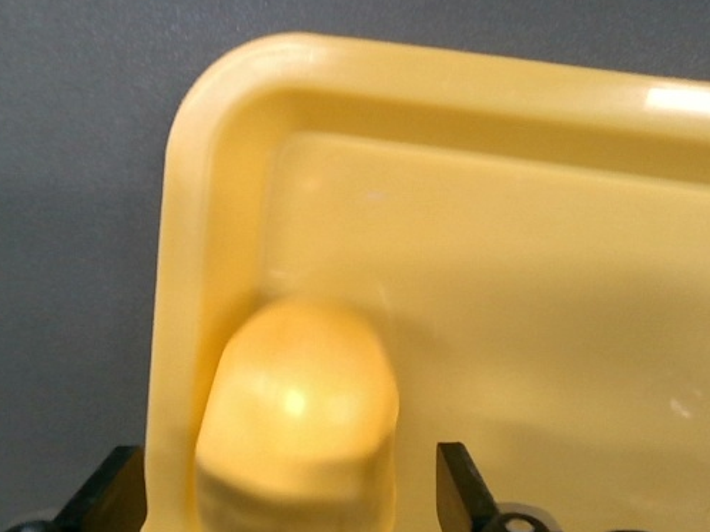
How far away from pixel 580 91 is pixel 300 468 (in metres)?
0.124

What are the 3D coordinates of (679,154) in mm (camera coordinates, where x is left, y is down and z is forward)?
(-94, -32, 164)

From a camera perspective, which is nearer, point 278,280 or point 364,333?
point 364,333

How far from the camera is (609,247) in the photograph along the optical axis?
18.0 centimetres

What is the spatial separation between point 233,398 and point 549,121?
0.381 ft

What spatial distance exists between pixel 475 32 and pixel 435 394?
0.118 m

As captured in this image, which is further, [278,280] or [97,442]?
[97,442]

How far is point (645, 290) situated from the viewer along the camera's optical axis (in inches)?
7.15

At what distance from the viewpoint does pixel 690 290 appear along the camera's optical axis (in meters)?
0.181

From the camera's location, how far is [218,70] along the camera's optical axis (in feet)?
0.494

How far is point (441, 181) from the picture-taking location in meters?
0.179

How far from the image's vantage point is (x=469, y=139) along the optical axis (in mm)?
170

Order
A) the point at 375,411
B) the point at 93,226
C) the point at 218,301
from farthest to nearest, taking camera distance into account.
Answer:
the point at 93,226 > the point at 218,301 > the point at 375,411

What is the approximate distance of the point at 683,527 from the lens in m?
0.193

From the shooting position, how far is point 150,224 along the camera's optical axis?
0.622 ft

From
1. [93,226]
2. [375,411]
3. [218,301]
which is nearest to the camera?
[375,411]

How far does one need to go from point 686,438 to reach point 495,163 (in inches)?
4.43

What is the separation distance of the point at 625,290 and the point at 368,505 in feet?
0.350

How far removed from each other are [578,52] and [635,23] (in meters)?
0.018

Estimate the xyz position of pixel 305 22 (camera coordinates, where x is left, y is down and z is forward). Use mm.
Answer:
(16, -77, 175)

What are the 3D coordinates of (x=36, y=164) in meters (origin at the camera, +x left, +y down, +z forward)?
(0.112, -0.036, 0.188)

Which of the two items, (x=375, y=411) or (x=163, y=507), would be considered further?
(x=163, y=507)

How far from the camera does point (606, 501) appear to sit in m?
0.194
